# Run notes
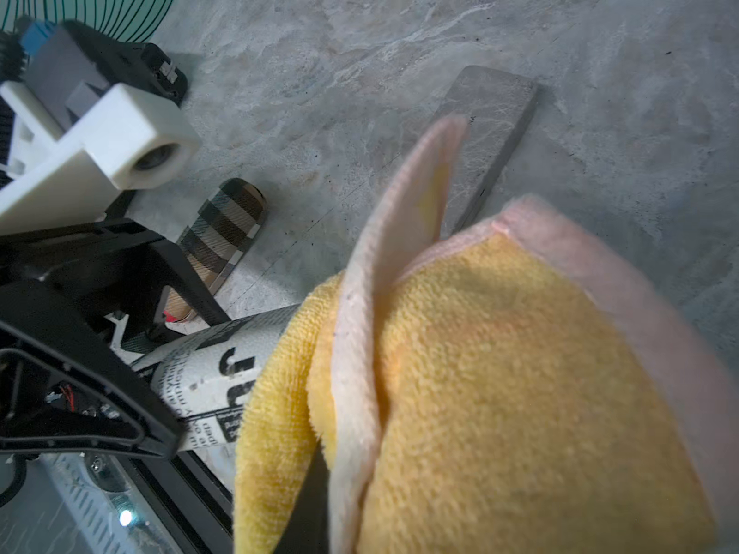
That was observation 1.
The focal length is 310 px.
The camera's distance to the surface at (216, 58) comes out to 45.1 cm.
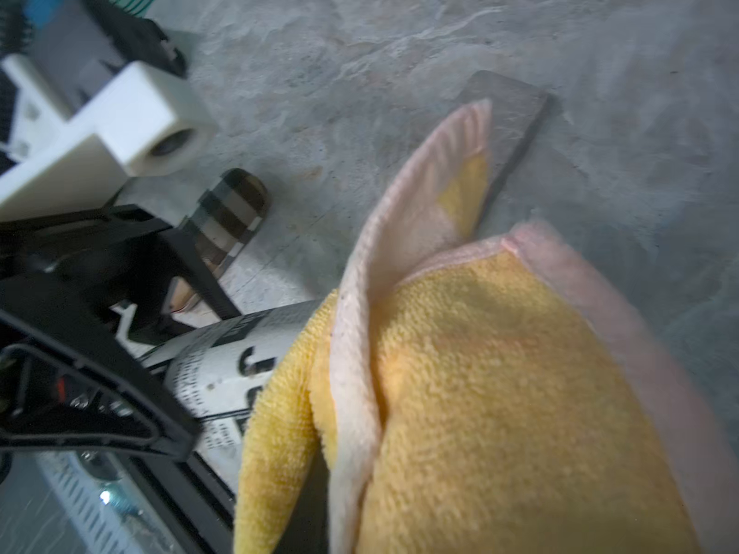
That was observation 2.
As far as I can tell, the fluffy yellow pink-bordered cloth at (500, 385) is 6.9 cm from the camera.
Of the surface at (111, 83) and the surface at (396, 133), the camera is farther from the surface at (396, 133).
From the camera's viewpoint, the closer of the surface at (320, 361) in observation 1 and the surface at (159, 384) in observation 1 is the surface at (320, 361) in observation 1.
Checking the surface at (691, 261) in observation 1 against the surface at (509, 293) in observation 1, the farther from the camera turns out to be the surface at (691, 261) in observation 1.
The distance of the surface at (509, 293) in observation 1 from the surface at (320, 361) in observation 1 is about 5.0 cm.
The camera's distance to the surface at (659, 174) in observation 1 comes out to 24.9 cm.
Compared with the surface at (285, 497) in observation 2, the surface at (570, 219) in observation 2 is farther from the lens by 18.9 cm.
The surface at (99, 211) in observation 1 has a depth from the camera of 14.5 cm.
